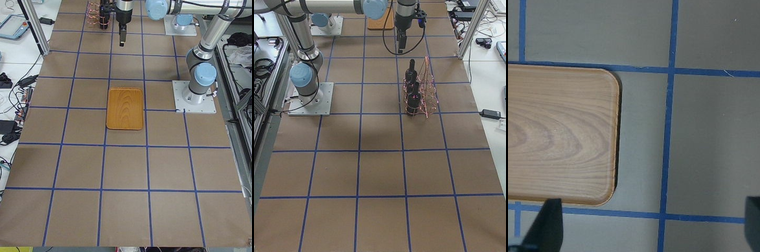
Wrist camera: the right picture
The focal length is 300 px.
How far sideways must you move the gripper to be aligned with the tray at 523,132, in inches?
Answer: Just about 7 in left.
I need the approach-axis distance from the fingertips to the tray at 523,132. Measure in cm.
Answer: That'd be 33 cm.
